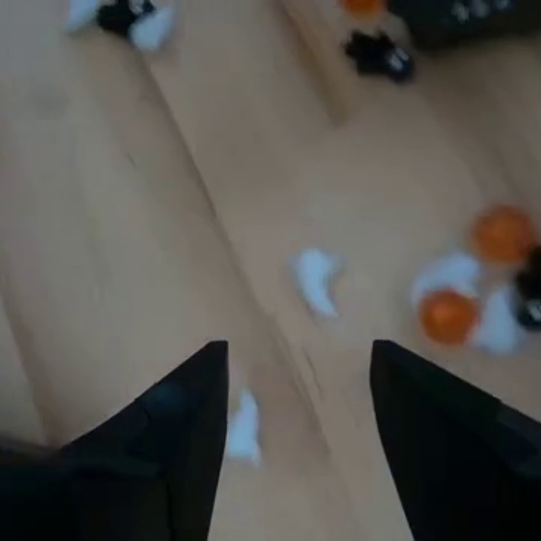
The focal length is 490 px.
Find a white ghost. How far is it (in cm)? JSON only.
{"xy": [316, 281], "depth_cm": 22.4}
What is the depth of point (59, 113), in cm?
28.7
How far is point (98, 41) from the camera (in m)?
0.286
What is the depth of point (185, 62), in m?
0.268
